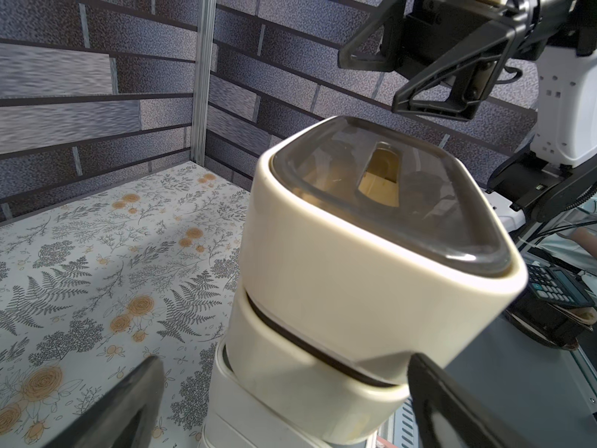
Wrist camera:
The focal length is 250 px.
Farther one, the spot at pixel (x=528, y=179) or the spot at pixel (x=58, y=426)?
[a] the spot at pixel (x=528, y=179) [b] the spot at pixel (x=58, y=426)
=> a
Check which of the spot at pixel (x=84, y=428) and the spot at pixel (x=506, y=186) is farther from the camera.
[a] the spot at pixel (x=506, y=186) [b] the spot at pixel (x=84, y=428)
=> a
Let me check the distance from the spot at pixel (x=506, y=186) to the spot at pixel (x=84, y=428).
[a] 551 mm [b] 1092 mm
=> a
